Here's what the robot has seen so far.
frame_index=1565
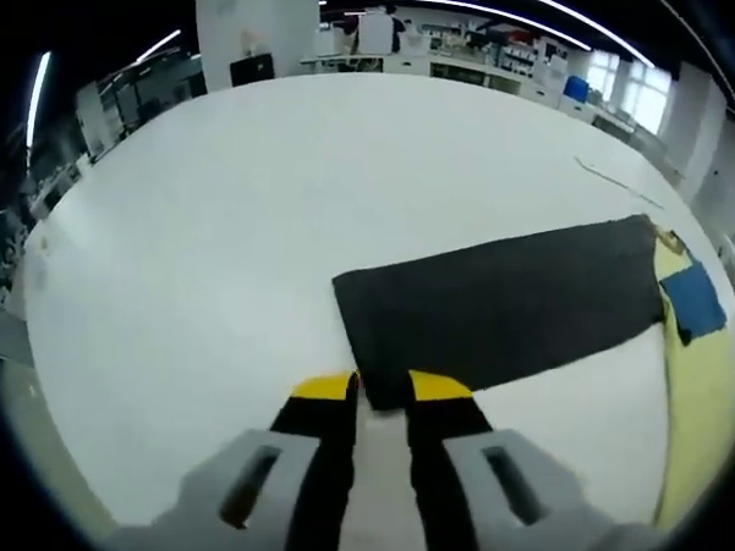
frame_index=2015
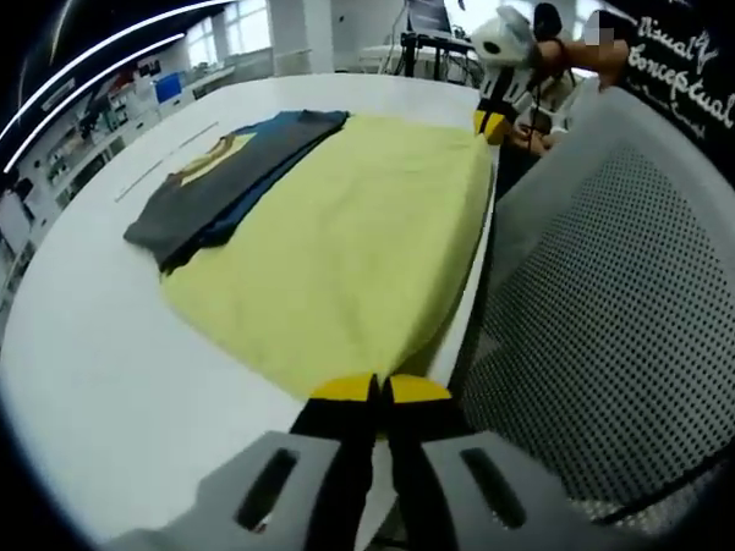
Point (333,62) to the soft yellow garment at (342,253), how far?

196.8 inches

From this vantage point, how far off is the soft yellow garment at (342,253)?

7.1 inches

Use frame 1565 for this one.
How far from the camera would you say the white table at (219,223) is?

8.2 inches

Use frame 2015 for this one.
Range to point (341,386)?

3.9 inches

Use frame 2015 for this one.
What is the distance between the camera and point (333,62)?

133.4 inches

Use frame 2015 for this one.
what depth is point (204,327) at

6.1 inches

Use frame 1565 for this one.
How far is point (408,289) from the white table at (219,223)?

7.1 inches

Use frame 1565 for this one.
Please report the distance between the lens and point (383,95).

19.0 inches

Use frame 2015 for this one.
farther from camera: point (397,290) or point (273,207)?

point (273,207)

